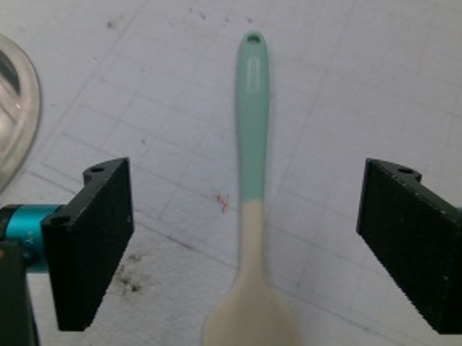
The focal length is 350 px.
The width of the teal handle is 1.7 cm.
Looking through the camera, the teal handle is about 20.7 cm away.
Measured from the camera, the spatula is 14.8 cm away.
